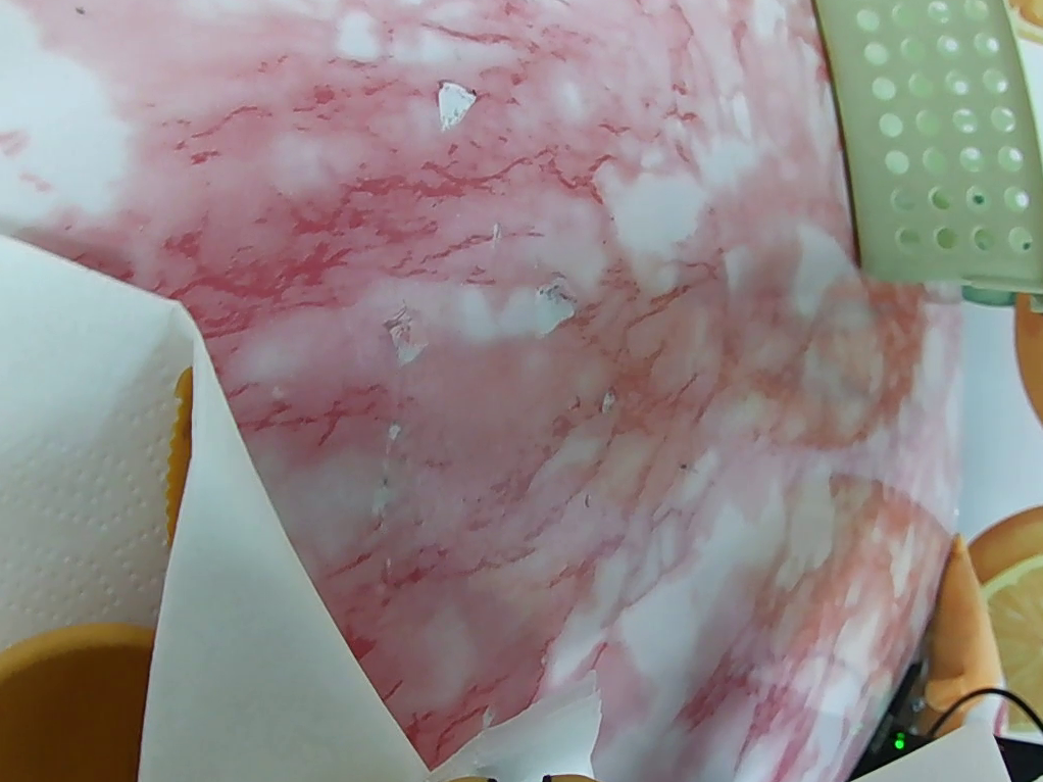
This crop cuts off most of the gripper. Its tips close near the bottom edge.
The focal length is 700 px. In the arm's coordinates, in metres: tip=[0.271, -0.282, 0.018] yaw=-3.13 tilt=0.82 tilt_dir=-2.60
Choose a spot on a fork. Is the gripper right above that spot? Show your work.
Fork: pixel (180, 436)
Going straight down, the gripper lands at: (415, 743)
Gap right in the picture ≈ -0.034 m
Gap up in the picture ≈ 0.049 m
Picture right, in the arm's axes = (cos(yaw), sin(yaw)) = (cos(-3.13), sin(-3.13)) = (-1.000, -0.012)
Picture up, in the arm's axes = (-sin(yaw), cos(yaw)) = (0.012, -1.000)
Move = gap right * picture right + gap up * picture up = -0.034 * (-1.000, -0.012) + 0.049 * (0.012, -1.000) = (0.035, -0.049) m
Goal = tip + move = (0.271, -0.282) + (0.035, -0.049) = (0.306, -0.331) m
Distance to move = sqrt(0.035^2 + (-0.049)^2) = 0.060 m
Lined up (within 0.02 m)? 0.060 >= 0.02, so no
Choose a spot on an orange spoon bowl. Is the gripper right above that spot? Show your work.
Orange spoon bowl: pixel (35, 763)
Going straight down, the gripper lands at: (415, 743)
Gap right in the picture ≈ -0.059 m
Gap up in the picture ≈ 0.016 m (measured parallel to the ground, though from here the point appears below the landing spot)
Picture right, in the arm's axes = (cos(yaw), sin(yaw)) = (cos(-3.13), sin(-3.13)) = (-1.000, -0.012)
Picture up, in the arm's axes = (-sin(yaw), cos(yaw)) = (0.012, -1.000)
Move = gap right * picture right + gap up * picture up = -0.059 * (-1.000, -0.012) + 0.016 * (0.012, -1.000) = (0.059, -0.015) m
Goal = tip + move = (0.271, -0.282) + (0.059, -0.015) = (0.330, -0.297) m
Distance to move = sqrt(0.059^2 + (-0.015)^2) = 0.061 m
Lined up (within 0.02 m)? 0.061 >= 0.02, so no
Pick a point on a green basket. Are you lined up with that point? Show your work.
Green basket: pixel (943, 109)
Going straight down, the gripper lands at: (415, 743)
Gap right in the picture ≈ 0.189 m
Gap up in the picture ≈ 0.164 m
Picture right, in the arm's axes = (cos(yaw), sin(yaw)) = (cos(-3.13), sin(-3.13)) = (-1.000, -0.012)
Picture up, in the arm's axes = (-sin(yaw), cos(yaw)) = (0.012, -1.000)
Move = gap right * picture right + gap up * picture up = 0.189 * (-1.000, -0.012) + 0.164 * (0.012, -1.000) = (-0.187, -0.166) m
Goal = tip + move = (0.271, -0.282) + (-0.187, -0.166) = (0.084, -0.448) m
Distance to move = sqrt((-0.187)^2 + (-0.166)^2) = 0.250 m
Lined up (within 0.02 m)? 0.250 >= 0.02, so no
